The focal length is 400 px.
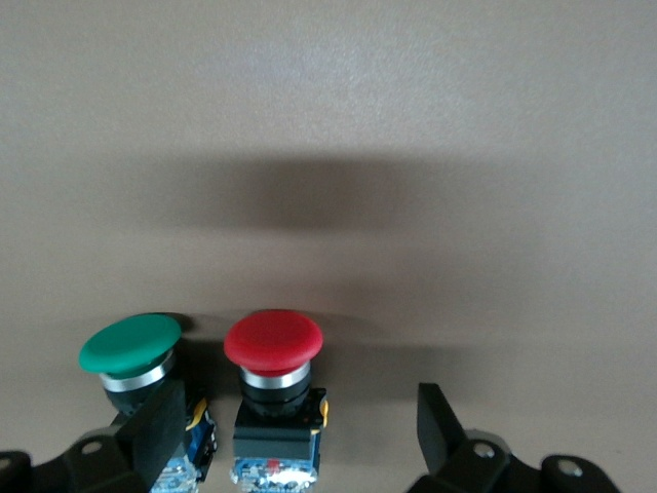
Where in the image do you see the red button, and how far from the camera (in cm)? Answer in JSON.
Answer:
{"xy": [273, 354], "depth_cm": 14.9}

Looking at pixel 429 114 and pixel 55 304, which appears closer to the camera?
pixel 429 114

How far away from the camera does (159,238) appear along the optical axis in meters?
0.17

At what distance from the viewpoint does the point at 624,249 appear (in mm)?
163

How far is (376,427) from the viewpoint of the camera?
19.1cm

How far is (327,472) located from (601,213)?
17.4cm

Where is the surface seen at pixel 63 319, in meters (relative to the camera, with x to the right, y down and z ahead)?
(-0.123, 0.033, 0.181)

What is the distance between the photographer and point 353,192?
0.528 feet

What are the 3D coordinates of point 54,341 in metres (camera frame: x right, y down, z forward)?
(-0.129, 0.044, 0.184)

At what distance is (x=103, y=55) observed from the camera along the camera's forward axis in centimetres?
15.0

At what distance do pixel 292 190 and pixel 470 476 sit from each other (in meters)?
0.11

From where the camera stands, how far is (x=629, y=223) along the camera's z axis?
0.16m

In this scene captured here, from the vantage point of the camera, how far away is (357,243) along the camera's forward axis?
0.547 ft

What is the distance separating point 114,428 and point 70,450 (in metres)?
0.02

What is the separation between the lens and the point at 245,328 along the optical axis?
6.41 inches

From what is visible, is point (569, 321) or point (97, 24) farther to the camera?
point (569, 321)

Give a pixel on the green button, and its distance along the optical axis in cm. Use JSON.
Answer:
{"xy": [128, 354], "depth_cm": 15.1}

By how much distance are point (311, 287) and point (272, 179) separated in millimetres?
49
